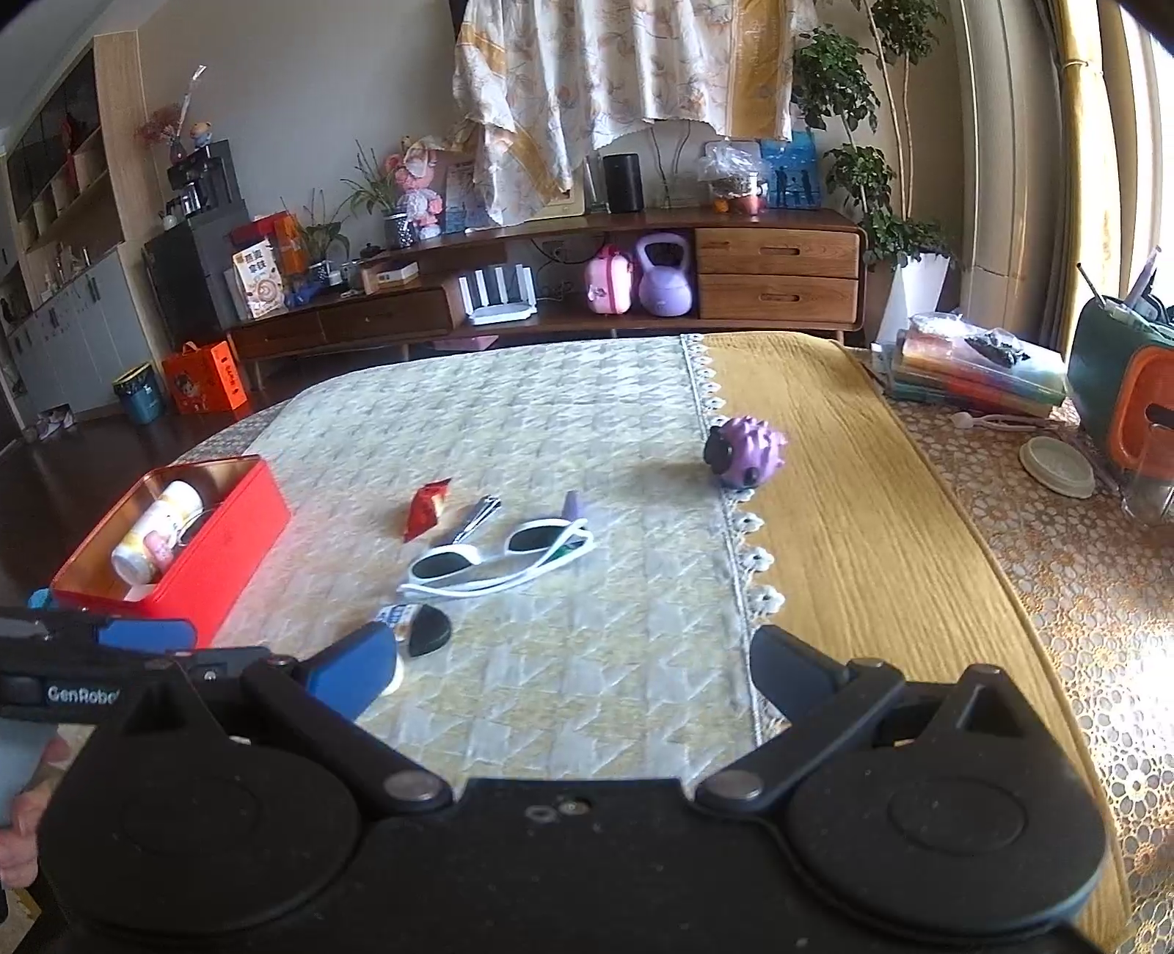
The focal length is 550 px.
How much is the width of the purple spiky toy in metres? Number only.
0.059
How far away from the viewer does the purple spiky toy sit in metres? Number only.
0.359
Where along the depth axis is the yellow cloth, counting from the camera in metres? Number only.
0.332
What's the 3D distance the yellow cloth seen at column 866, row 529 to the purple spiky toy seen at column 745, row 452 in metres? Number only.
0.100
